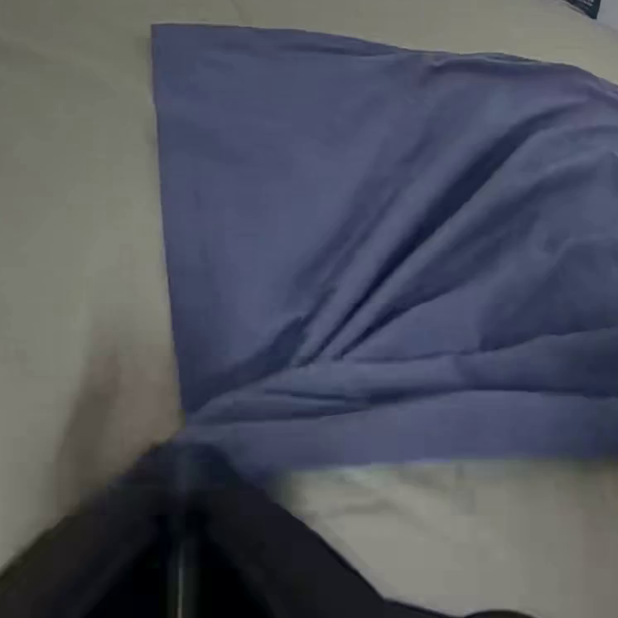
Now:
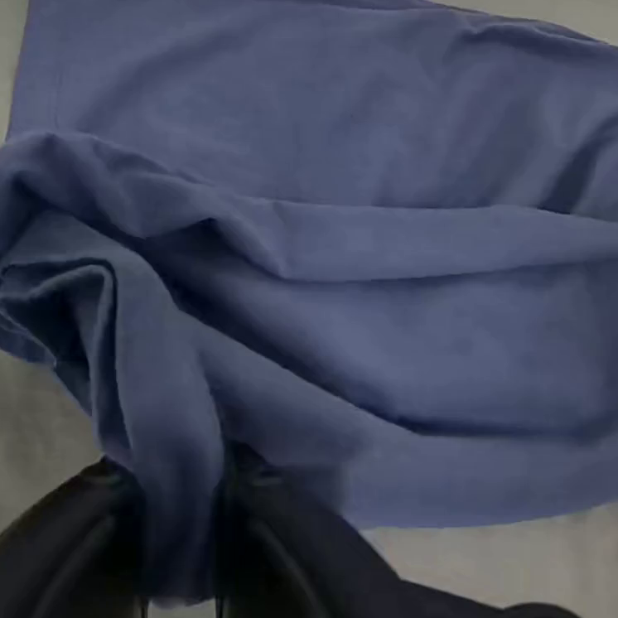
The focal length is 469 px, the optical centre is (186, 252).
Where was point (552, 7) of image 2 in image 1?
[513, 45]
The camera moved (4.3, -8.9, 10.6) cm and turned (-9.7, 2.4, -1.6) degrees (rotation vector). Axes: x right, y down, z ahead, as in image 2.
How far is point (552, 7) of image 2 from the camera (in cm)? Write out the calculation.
Same point in image 1: (513, 45)
Lens distortion: too large to triangulate
Depth by eye ~ 34.3 cm
